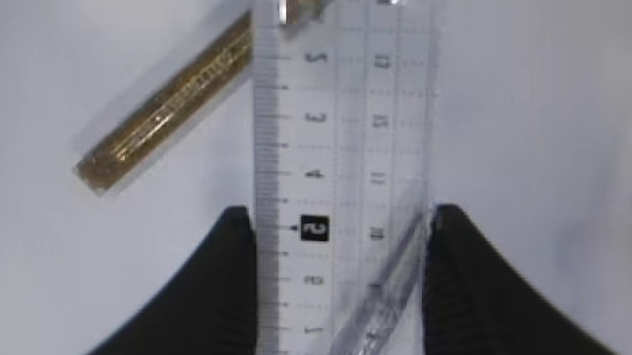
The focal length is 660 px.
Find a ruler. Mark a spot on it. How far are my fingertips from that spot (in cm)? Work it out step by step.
Where the fingertips would meet: pixel (337, 224), depth ≈ 12.1 cm
Ruler: pixel (346, 84), depth ≈ 10.7 cm
Ahead = object depth - fingertip depth = 10.7 - 12.1 = -1.4 cm
Right of the fingertips ≈ 0.2 cm
Down from the fingertips ≈ -2.6 cm
Distance = sqrt(ahead^2 + right^2 + down^2) = sqrt((-1.4)^2 + 0.2^2 + (-2.6)^2) = 3.0 cm
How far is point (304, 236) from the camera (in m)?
0.114
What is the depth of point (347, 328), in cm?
11.9
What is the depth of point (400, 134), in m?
0.110
